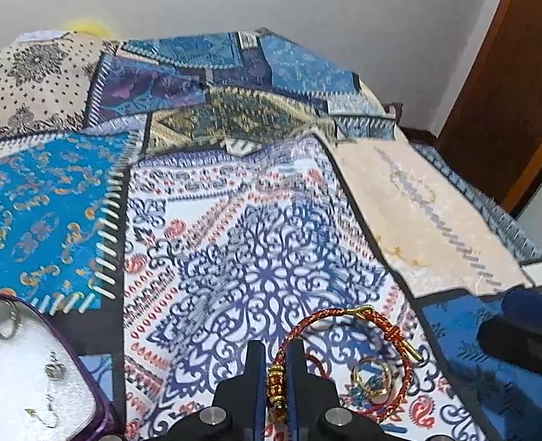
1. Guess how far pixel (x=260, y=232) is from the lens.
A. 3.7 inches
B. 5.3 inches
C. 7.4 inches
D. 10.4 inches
C. 7.4 inches
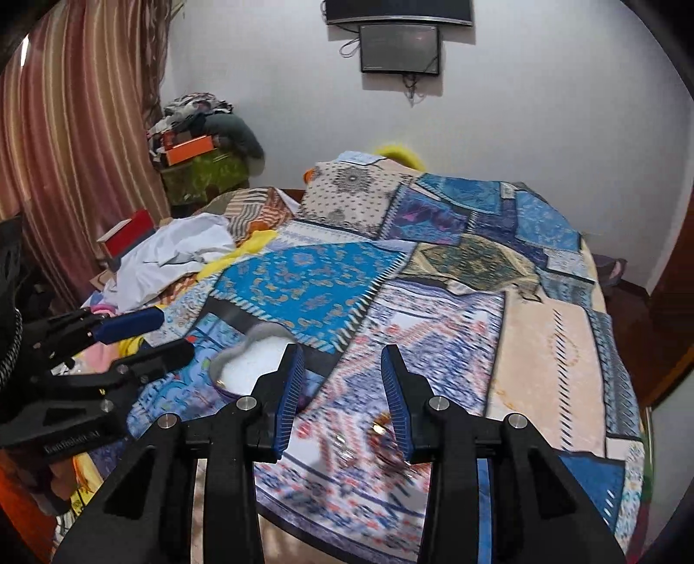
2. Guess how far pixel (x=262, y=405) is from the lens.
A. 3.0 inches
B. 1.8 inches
A. 3.0 inches
